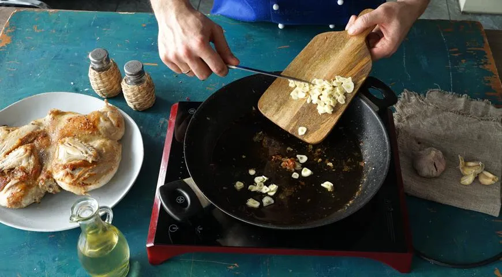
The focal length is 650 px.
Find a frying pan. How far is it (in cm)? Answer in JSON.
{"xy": [271, 154], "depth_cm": 95.3}
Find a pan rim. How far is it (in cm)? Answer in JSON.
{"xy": [297, 226], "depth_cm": 81.2}
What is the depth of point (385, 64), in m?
1.120
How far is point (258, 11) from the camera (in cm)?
114.9
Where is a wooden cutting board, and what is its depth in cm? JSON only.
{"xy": [323, 67], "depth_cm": 99.4}
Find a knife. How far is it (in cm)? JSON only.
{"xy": [266, 73], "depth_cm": 94.8}
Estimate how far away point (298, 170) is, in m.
0.930
